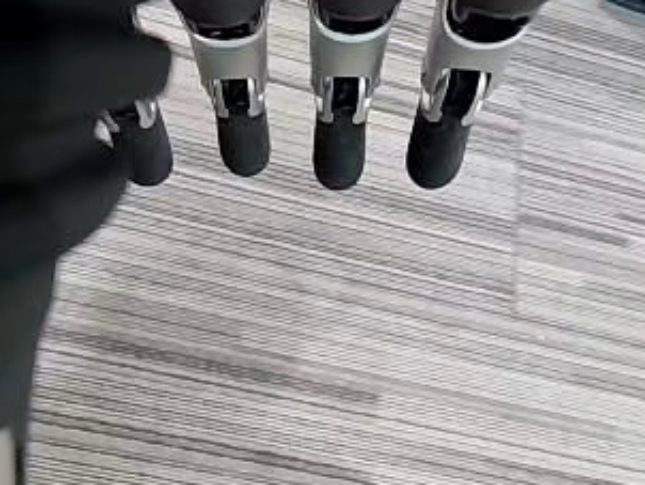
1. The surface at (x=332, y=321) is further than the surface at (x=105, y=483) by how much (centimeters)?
10.7
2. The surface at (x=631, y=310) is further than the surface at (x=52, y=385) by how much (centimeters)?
17.6
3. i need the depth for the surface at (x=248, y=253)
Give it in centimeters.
61.5
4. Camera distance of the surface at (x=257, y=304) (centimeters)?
59.7
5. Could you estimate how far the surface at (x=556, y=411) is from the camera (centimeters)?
62.9
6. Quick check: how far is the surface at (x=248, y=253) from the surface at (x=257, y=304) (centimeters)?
5.0
